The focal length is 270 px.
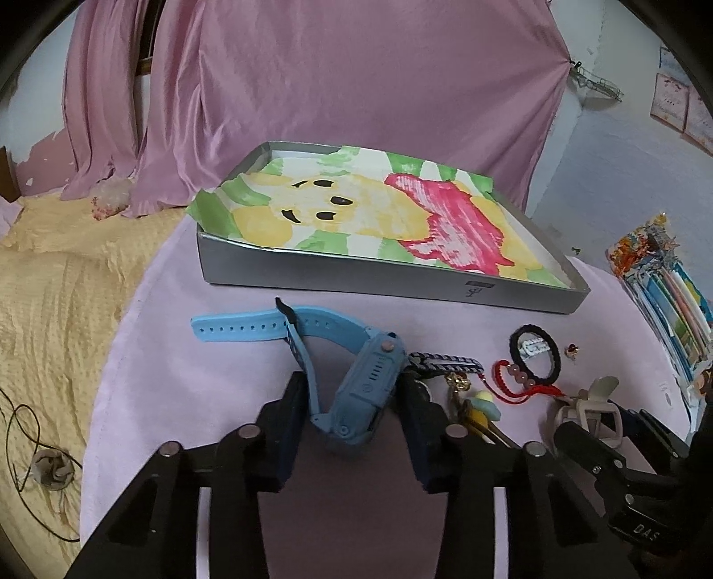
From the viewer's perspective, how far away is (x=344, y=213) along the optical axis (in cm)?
24.5

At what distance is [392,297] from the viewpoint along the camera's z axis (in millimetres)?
182

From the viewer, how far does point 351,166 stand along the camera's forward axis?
31.9 cm

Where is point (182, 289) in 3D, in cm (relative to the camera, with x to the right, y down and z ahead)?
(-11.0, -1.4, 15.2)

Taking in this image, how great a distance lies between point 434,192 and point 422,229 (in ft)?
0.361

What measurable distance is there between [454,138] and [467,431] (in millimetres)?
1067

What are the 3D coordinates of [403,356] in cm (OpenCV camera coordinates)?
(2.0, 1.9, 10.9)

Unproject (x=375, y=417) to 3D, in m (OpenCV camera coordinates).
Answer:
(0.008, 0.038, 0.092)

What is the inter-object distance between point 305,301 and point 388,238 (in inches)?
4.07

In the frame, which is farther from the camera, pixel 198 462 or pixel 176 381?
pixel 176 381

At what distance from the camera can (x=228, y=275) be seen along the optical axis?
152 mm

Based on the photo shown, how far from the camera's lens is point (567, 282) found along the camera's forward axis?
0.235 meters

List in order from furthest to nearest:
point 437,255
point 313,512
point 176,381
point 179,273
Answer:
point 437,255 > point 179,273 > point 176,381 > point 313,512

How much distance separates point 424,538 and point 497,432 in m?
0.069

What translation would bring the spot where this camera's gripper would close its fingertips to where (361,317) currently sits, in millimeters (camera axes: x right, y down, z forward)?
(6, -31, 36)

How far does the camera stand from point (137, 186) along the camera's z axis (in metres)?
0.649

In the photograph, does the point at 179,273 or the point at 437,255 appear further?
the point at 437,255

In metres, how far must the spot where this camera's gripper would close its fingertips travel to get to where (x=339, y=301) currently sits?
0.058

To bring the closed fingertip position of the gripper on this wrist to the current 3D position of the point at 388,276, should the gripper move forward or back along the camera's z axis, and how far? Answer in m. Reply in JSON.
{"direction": "forward", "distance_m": 0.032}

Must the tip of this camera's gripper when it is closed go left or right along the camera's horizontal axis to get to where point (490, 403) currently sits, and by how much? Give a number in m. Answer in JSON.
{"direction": "right", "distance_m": 0.071}

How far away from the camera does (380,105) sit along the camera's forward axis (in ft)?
2.395

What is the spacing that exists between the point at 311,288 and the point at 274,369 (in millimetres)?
57

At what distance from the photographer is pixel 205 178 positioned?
1.937 feet

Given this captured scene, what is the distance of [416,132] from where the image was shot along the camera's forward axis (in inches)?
31.80

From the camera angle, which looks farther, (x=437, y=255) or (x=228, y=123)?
(x=228, y=123)

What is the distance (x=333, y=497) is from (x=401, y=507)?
0.100ft

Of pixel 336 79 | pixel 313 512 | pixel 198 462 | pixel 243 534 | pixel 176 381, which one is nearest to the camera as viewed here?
pixel 243 534
